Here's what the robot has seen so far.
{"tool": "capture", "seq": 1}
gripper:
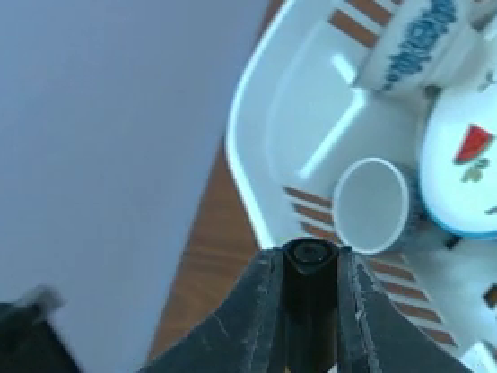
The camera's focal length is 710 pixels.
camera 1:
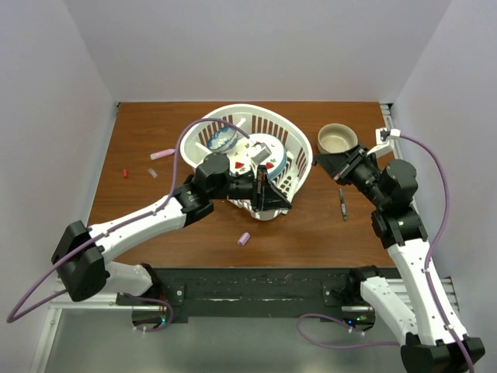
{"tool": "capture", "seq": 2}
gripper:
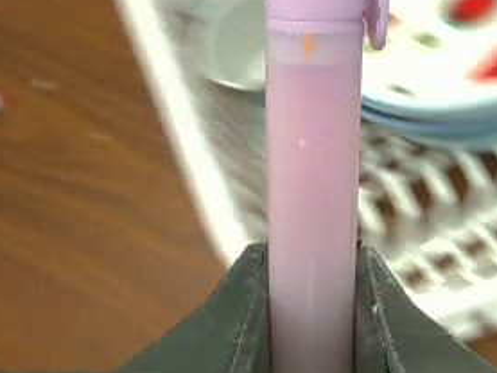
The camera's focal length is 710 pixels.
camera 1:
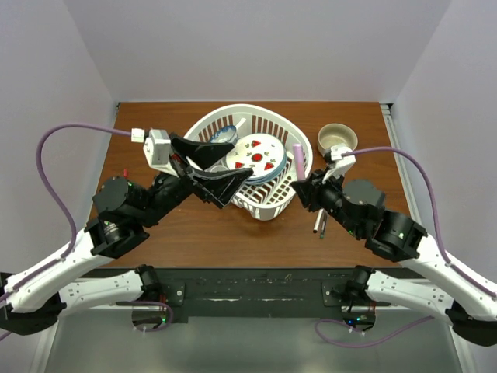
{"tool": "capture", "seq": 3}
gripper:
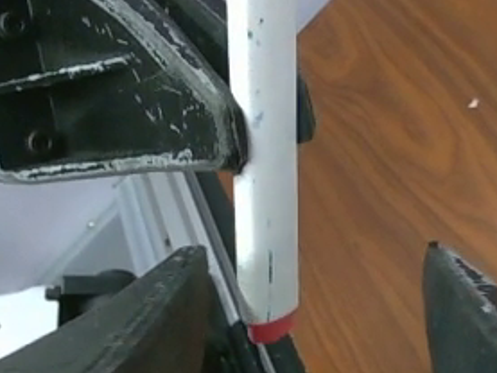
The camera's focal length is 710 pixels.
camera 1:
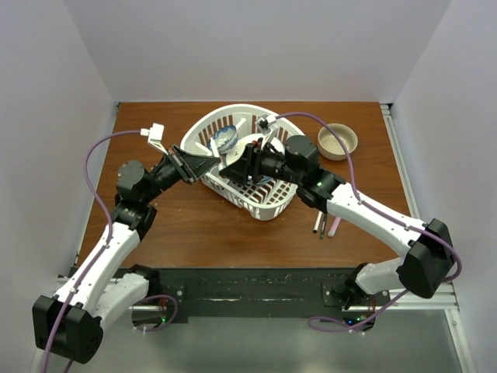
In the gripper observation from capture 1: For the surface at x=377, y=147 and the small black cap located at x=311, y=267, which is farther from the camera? The surface at x=377, y=147.
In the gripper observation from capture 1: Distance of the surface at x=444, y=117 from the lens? 50 centimetres.
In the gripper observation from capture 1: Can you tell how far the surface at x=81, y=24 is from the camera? 89 centimetres.
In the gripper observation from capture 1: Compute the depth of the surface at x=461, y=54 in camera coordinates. 48 centimetres.
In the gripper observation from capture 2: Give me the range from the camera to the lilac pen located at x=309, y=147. 10 centimetres.
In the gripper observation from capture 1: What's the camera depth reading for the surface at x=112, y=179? 91 centimetres.
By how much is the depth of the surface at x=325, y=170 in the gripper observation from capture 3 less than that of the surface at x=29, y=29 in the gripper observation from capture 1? 27 centimetres.
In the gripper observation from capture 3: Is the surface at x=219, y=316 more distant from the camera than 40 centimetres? Yes.
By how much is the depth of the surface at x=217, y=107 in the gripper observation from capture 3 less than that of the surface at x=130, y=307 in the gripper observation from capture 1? 79 centimetres.
